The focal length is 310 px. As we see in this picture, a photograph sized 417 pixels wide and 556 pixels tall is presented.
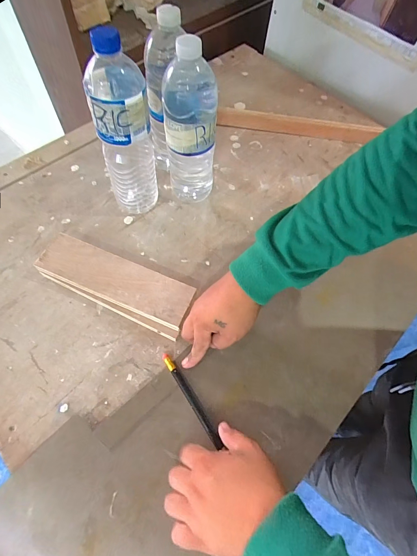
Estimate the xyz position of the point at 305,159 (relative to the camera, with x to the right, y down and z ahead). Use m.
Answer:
(0.201, -0.246, 0.636)

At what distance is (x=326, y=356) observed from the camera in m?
0.450

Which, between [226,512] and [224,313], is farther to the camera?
[224,313]

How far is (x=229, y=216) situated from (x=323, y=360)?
292mm

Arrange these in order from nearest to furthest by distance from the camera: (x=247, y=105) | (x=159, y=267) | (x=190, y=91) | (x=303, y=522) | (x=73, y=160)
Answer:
(x=303, y=522) → (x=190, y=91) → (x=159, y=267) → (x=73, y=160) → (x=247, y=105)

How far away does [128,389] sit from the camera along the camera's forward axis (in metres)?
0.415

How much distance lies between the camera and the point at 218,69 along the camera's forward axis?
2.542 feet

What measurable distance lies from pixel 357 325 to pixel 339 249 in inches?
7.86

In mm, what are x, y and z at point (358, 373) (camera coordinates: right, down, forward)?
(216, 138, 442)

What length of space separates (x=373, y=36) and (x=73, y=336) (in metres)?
0.819

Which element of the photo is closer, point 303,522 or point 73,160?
point 303,522

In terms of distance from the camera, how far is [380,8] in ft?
1.977

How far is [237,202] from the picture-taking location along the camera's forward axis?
57.9cm

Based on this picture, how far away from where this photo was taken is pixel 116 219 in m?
0.548

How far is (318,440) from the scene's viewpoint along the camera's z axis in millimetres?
396

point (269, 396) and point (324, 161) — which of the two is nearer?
point (269, 396)

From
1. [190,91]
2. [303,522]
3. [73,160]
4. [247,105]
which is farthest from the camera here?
[247,105]

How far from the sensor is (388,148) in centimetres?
28.9

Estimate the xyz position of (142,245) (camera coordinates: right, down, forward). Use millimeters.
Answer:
(-114, -55, 524)

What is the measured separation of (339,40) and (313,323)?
2.207 ft

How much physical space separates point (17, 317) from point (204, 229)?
1.073 ft

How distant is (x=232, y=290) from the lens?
0.366 m

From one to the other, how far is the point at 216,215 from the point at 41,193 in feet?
1.083
